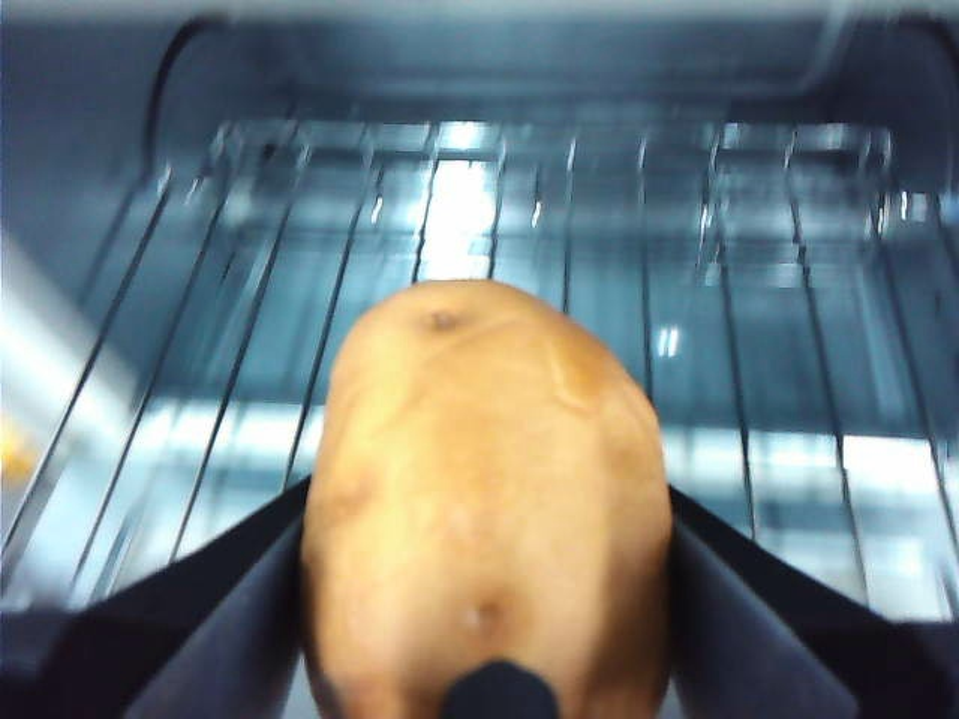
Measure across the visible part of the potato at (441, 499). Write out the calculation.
Actual size ≈ 5.5 cm
Edge pixels: (307, 499), (669, 499)
Size in pixels = 669 - 307 = 362 px
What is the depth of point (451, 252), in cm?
29.5
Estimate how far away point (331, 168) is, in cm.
31.0
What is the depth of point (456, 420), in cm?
9.0
